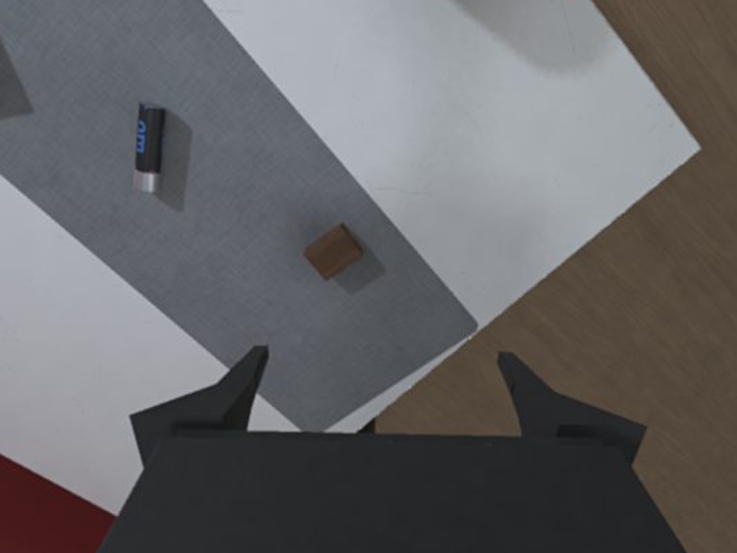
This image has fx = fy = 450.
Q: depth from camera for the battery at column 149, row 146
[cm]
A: The range from the camera to the battery at column 149, row 146 is 34.4 cm.
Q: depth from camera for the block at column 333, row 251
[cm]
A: The range from the camera to the block at column 333, row 251 is 37.6 cm.
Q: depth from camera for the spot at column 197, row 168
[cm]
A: The range from the camera to the spot at column 197, row 168 is 36.7 cm.
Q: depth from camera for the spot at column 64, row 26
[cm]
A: The range from the camera to the spot at column 64, row 26 is 32.9 cm.
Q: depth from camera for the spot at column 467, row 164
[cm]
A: The range from the camera to the spot at column 467, row 164 is 36.0 cm.
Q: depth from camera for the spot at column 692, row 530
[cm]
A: The range from the camera to the spot at column 692, row 530 is 178.4 cm.
